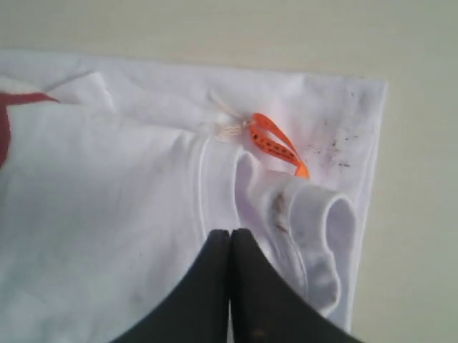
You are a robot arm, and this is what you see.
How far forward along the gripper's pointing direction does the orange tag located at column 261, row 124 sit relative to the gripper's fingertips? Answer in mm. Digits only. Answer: 99
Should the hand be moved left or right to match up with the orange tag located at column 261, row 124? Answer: right
